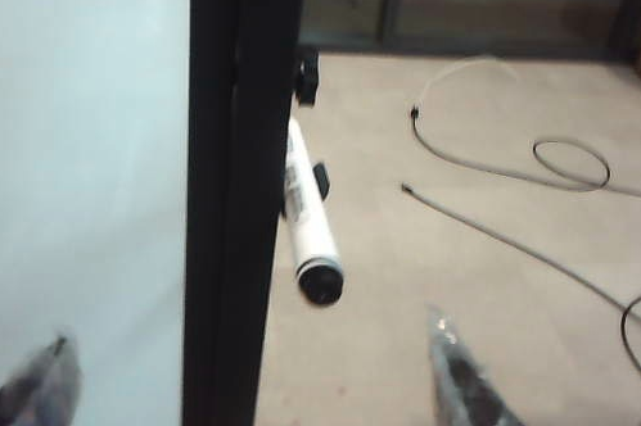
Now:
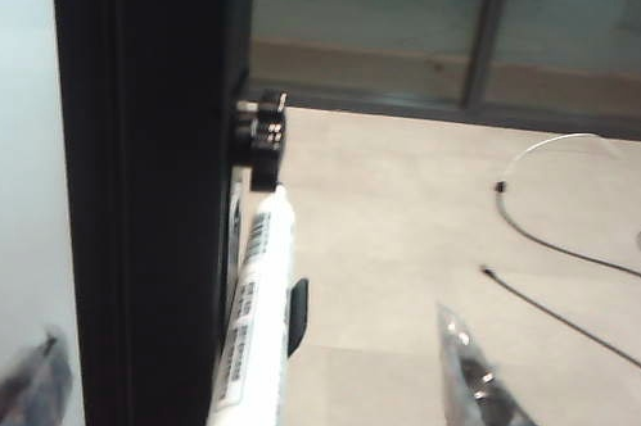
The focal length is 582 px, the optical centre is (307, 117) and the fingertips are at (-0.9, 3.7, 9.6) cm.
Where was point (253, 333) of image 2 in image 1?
[303, 189]
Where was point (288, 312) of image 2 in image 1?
[315, 180]
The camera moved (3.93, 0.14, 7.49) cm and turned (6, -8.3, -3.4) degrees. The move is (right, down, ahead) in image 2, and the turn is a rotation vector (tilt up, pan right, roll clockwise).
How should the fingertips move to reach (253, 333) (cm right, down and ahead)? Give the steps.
Same point in image 1: (303, 189)
Lens distortion: small
With the camera's turn undone = (303, 189) rotated by (-6, 8.3, 3.4) degrees = (382, 255)
Shift in x = 382 - 253 = 129 px
Pixels from centre = 382 - 307 = 75 px
Depth = (focal length × move right - pixels from centre × move ahead) / shift = (582 × 3.93 - 75 × 7.49) / 129 = (2287.26 - 561.75) / 129 = 1725.51 / 129 = 13.4 cm
Right of the camera = (x - centre x) × depth / focal length = (253 - 307) × 13.4 / 582 = -1.2 cm
Down from the camera = (y - centre y) × depth / focal length = (333 - 117) × 13.4 / 582 = 5.0 cm
From the fingertips = (right, down, depth) - fingertips = (-1.2, 5.0, 13.4) - (-0.9, 3.7, 9.6) = (-0.3, 1.3, 3.8) cm
Between the fingers? no
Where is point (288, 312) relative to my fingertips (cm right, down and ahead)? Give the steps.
Same point in image 1: (315, 180)
Lens distortion: small
With the camera's turn undone = (315, 180) rotated by (-6, 8.3, 3.4) degrees = (395, 247)
Shift in x = 395 - 288 = 107 px
Pixels from centre = 395 - 307 = 88 px
Depth = (focal length × move right - pixels from centre × move ahead) / shift = (582 × 3.93 - 88 × 7.49) / 107 = (2287.26 - 659.12) / 107 = 1628.14 / 107 = 15.2 cm
Right of the camera = (x - centre x) × depth / focal length = (288 - 307) × 15.2 / 582 = -0.5 cm
Down from the camera = (y - centre y) × depth / focal length = (312 - 117) × 15.2 / 582 = 5.1 cm
From the fingertips = (right, down, depth) - fingertips = (-0.5, 5.1, 15.2) - (-0.9, 3.7, 9.6) = (0.4, 1.4, 5.6) cm
Between the fingers? no
